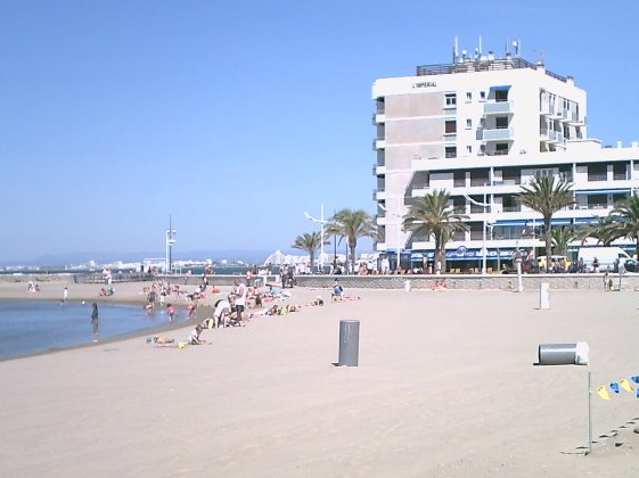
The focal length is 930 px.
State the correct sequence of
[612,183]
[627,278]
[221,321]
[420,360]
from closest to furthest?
[420,360], [221,321], [627,278], [612,183]

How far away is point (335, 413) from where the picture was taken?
1580 centimetres

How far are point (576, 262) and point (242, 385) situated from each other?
5861 centimetres

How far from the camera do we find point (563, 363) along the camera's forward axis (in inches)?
805

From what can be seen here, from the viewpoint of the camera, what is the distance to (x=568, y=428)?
13.7 metres

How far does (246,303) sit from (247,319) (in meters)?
7.85

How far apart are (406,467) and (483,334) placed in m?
18.1

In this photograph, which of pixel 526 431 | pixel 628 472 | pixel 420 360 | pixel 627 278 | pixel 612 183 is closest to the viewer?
pixel 628 472

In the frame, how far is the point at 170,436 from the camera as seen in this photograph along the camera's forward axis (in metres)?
14.6

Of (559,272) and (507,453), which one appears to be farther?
(559,272)

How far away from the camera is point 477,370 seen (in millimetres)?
20524

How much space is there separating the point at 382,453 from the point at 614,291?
136 feet

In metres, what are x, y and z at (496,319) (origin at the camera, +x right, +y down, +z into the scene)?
(6.73, 3.07, 35.47)

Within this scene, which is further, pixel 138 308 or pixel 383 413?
pixel 138 308

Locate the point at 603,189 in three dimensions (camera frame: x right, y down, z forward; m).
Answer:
(24.23, -4.22, 79.44)

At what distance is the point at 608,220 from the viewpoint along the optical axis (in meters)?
75.5

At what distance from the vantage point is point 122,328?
164 ft

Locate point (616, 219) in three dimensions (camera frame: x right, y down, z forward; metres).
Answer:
(24.25, -1.61, 75.80)

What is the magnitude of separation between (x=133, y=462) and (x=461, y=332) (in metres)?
18.8

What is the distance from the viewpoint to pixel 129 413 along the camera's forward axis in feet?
55.3

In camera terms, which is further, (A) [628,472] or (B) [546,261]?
(B) [546,261]

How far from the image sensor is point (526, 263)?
256 ft

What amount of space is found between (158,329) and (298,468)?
34.3m
